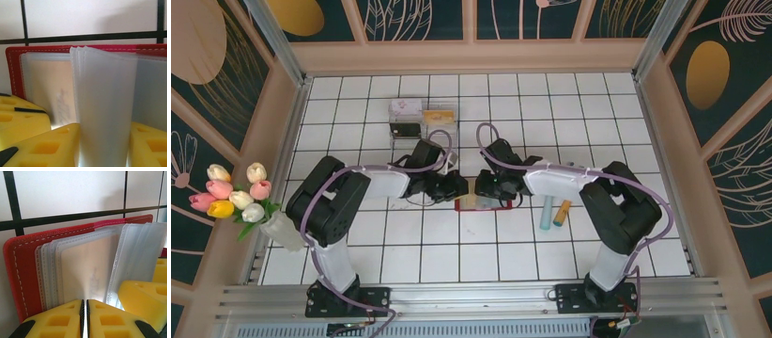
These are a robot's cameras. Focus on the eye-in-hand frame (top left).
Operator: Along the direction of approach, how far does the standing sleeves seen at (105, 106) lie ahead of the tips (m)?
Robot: 0.008 m
